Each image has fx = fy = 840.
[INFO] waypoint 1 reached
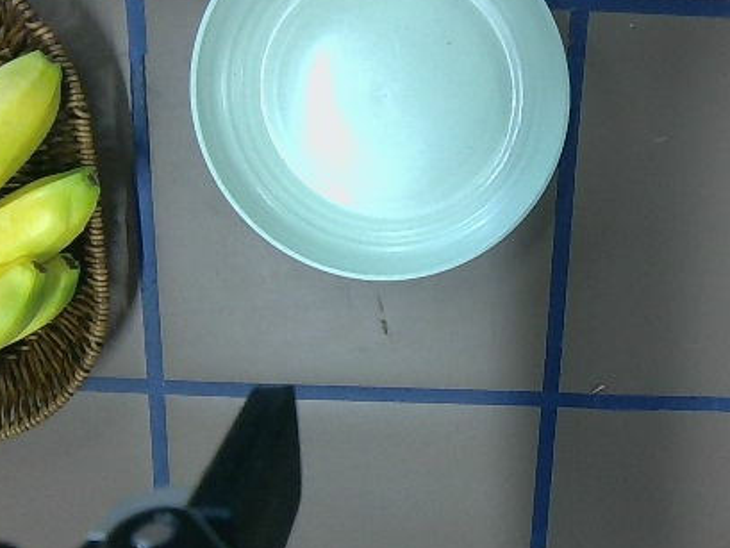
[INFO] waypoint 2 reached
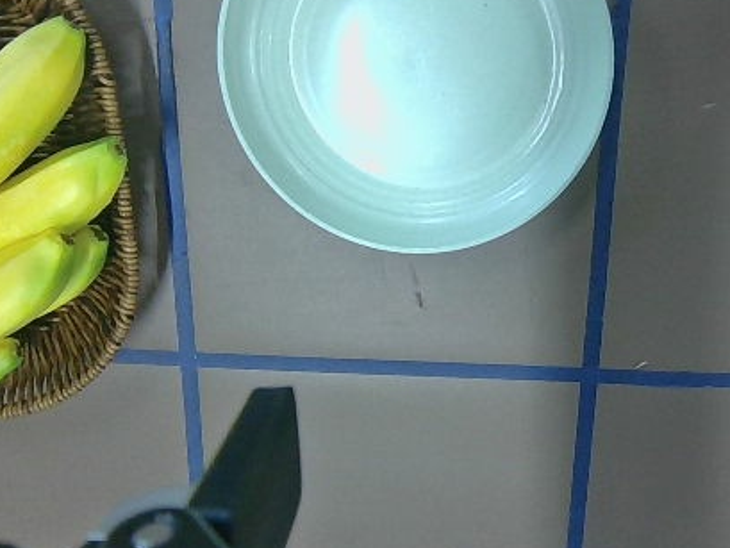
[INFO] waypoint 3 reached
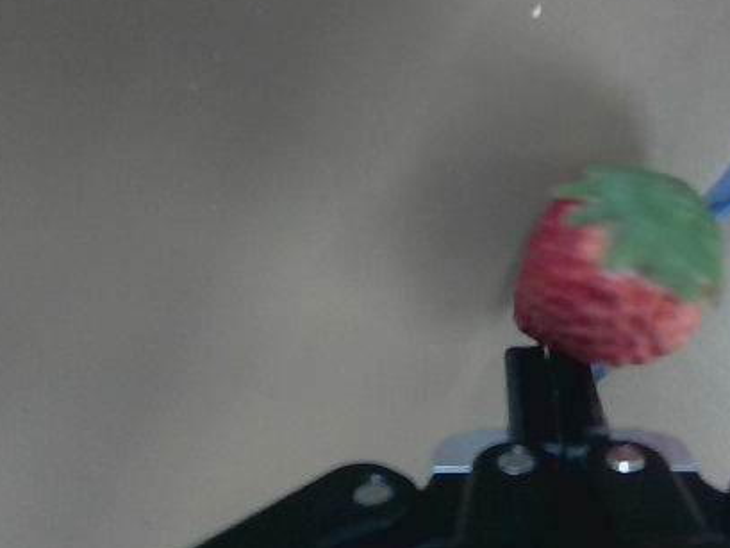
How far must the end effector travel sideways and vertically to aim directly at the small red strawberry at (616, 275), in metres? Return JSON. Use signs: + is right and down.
{"right_m": 0.01, "down_m": -0.03}
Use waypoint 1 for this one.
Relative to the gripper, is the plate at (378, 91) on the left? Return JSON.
{"answer": true}
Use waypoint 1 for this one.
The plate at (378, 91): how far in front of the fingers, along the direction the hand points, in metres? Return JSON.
{"answer_m": 0.31}
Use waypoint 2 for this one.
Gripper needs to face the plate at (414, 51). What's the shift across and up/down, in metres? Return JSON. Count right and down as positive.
{"right_m": -0.06, "down_m": -0.06}
